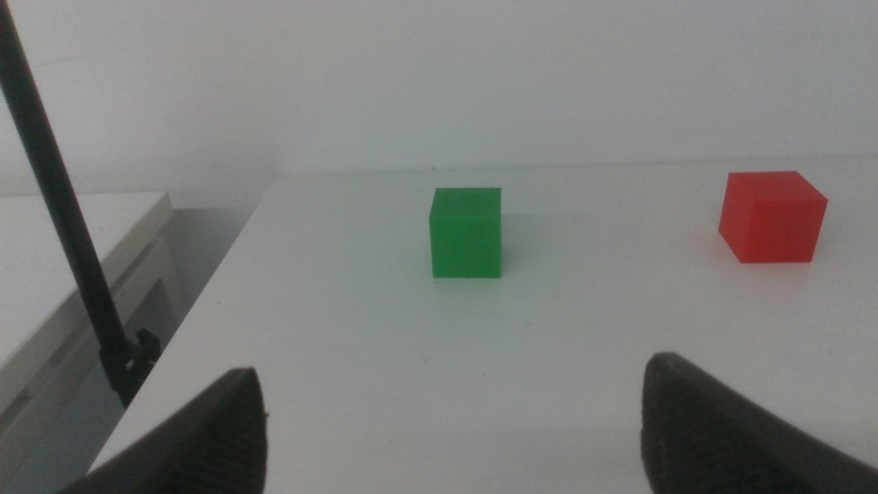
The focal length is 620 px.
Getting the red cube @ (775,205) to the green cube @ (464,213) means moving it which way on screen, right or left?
left

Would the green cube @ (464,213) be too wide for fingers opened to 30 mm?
yes

